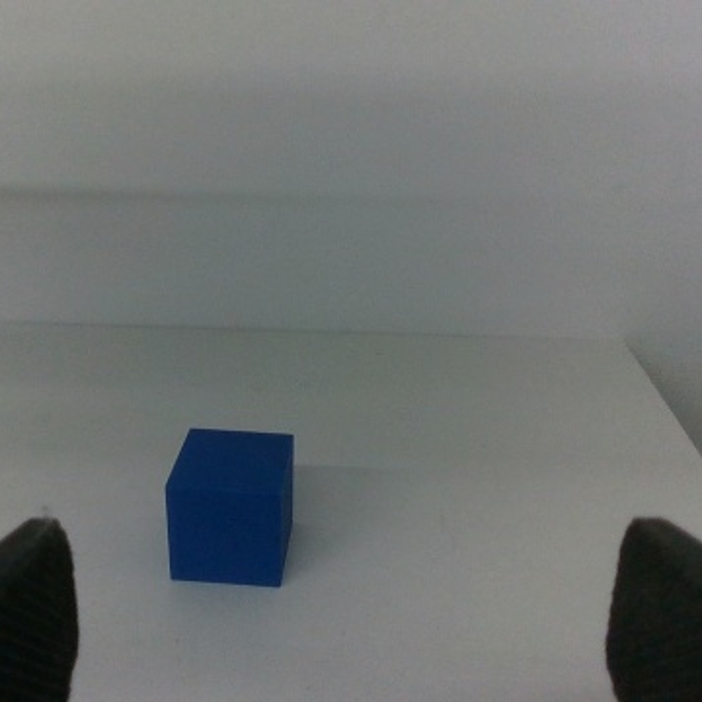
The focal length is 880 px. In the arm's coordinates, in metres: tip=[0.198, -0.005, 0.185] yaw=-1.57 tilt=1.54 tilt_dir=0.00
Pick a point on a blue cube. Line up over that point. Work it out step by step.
Blue cube: at (231, 480)
Where the gripper would land: below the picture
Offset right in the picture ≈ -0.035 m
Offset up in the picture ≈ 0.232 m
Picture right, in the arm's axes = (cos(yaw), sin(yaw)) = (cos(-1.57), sin(-1.57)) = (0.001, -1.000)
Picture up, in the arm's axes = (-sin(yaw), cos(yaw)) = (1.000, 0.001)
Move = offset right × picture right + offset up × picture up = -0.035 × (0.001, -1.000) + 0.232 × (1.000, 0.001) = (0.232, 0.035) m
New position = tip + move = (0.198, -0.005) + (0.232, 0.035) = (0.430, 0.030) m
Length of the move = √(0.232² + 0.035²) = 0.235 m
Lined up already (within 0.02 m)? 0.235 ≥ 0.02, so no
